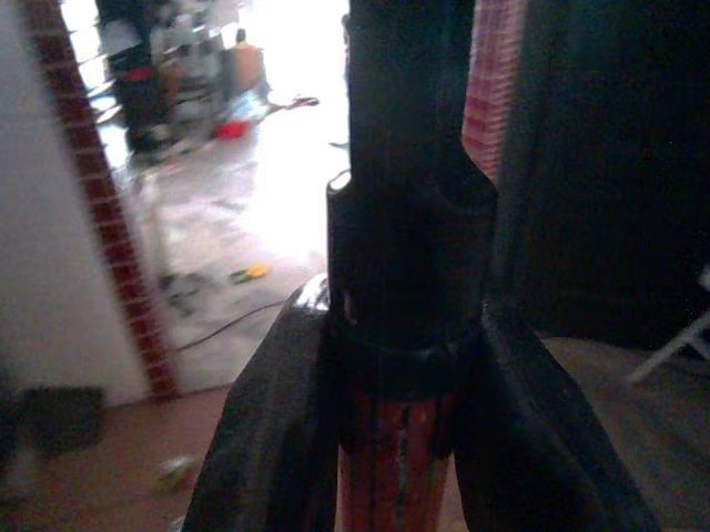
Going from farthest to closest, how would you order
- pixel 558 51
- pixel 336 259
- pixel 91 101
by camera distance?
pixel 558 51 → pixel 91 101 → pixel 336 259

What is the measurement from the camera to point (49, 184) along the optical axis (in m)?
0.850

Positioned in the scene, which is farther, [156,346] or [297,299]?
[156,346]

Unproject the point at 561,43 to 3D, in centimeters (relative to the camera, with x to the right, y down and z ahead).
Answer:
(44.1, -48.2, 98.0)

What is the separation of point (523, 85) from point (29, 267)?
113.1cm

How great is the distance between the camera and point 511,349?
0.066 metres

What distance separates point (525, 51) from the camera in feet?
3.305

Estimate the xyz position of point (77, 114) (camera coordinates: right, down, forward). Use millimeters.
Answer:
(-502, -269, 807)

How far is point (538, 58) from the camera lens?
1.008m

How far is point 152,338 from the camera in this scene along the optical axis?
1057 millimetres

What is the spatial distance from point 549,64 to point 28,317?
1.258 meters

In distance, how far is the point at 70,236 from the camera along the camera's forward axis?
35.51 inches

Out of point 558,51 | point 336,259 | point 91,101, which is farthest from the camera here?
point 558,51

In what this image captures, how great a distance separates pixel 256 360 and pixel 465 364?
3.1 centimetres

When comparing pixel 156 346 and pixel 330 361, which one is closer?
pixel 330 361

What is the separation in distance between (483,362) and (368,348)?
0.057 ft

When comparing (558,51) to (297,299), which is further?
(558,51)

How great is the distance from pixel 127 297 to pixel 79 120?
0.377 m

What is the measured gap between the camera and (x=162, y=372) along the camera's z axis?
1116mm

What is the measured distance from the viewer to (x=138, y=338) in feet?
3.441

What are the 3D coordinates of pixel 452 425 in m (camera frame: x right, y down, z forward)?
(0.015, 0.026, 0.073)

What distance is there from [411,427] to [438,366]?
0.042ft

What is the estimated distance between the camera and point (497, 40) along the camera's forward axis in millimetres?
1044
